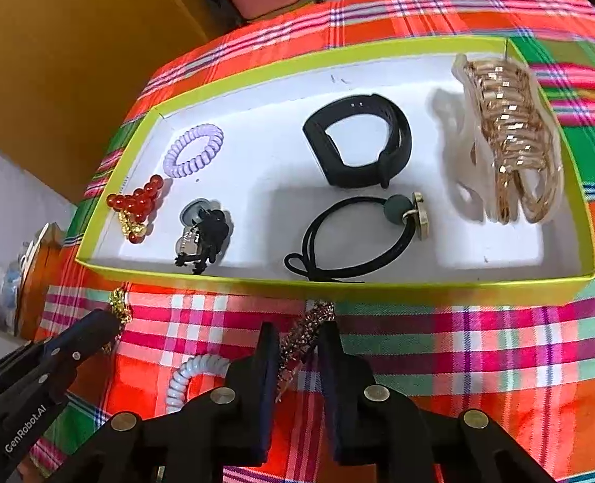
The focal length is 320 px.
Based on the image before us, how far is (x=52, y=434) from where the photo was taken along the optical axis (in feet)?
0.553

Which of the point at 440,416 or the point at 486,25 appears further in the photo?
the point at 486,25

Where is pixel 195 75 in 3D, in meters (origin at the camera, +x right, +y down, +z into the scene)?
(-0.113, -0.188, 0.317)

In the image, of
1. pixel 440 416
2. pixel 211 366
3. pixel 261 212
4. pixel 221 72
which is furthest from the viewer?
pixel 221 72

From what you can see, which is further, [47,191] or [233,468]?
[47,191]

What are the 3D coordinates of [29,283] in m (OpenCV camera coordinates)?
(-0.707, 0.105, 0.632)

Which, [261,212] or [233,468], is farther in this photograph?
[261,212]

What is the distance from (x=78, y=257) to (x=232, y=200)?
0.382ft

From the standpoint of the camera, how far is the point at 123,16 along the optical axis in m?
0.501

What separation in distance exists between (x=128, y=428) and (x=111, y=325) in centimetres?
13.9

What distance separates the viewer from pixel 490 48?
14.3 cm

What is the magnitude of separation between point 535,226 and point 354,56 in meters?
0.146

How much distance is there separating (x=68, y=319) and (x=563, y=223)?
1.077 ft

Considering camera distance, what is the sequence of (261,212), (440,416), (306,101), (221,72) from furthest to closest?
1. (221,72)
2. (306,101)
3. (261,212)
4. (440,416)

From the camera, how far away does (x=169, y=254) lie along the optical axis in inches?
7.59

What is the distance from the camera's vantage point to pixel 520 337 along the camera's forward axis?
0.102 m

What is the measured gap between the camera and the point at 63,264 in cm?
25.0

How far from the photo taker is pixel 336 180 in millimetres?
158

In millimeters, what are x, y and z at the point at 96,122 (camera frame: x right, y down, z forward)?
(-563, -341, 738)

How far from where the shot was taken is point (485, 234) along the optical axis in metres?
0.126

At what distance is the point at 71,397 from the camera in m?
0.177

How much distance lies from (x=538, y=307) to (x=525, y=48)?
0.198 m
